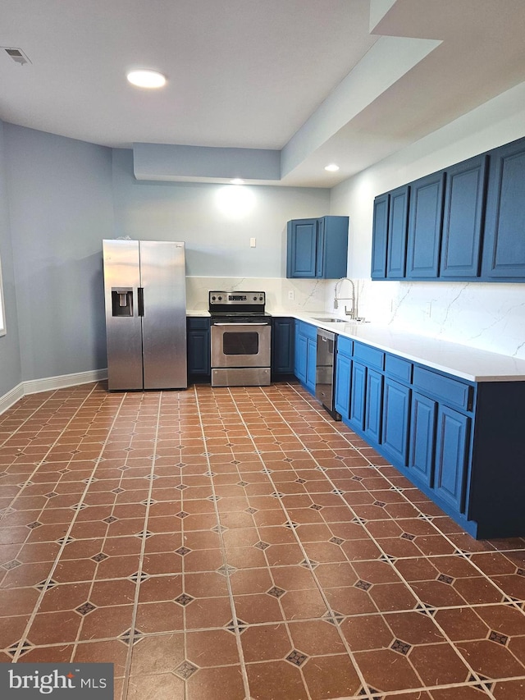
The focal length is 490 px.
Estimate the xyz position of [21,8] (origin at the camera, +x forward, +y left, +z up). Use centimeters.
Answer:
(267, 132, 187)

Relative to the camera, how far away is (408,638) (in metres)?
1.75

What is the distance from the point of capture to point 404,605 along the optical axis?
1934 mm

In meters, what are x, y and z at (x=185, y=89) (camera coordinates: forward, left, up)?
(3.78, 0.59, 2.01)

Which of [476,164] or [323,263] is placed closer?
[476,164]

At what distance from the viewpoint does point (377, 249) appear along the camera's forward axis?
4.30m

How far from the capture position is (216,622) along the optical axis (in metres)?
1.82

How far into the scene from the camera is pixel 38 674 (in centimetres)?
157

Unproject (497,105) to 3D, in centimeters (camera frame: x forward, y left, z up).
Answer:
(288, -139, 145)

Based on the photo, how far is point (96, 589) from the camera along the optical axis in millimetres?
2012

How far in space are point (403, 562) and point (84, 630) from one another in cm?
137

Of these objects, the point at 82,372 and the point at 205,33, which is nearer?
the point at 205,33

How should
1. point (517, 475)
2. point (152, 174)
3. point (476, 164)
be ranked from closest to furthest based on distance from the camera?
point (517, 475), point (476, 164), point (152, 174)

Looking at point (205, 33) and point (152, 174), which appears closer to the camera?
point (205, 33)

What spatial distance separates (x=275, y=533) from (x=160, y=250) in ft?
11.9

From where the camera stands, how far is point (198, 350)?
5.73 m

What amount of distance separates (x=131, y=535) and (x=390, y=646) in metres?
1.32

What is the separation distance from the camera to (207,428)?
13.5 feet

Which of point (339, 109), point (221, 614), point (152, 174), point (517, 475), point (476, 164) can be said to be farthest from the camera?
point (152, 174)

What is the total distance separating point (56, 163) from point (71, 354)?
2099 mm

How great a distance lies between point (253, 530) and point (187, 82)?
318 cm

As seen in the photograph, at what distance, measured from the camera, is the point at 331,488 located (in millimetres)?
2988

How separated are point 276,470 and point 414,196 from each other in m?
2.23
